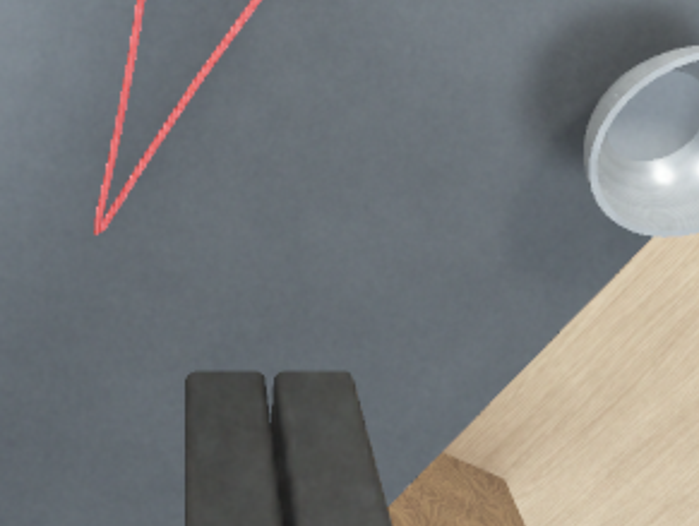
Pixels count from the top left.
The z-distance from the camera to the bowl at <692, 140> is 38 cm.
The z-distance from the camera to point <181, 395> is 42 cm.
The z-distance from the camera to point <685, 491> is 204 cm.
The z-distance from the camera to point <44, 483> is 44 cm.
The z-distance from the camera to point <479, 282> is 41 cm.
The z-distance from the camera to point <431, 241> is 39 cm.
